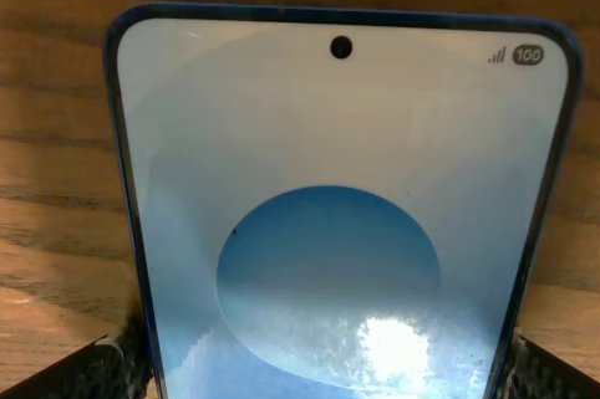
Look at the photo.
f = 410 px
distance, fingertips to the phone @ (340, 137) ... 53 mm.
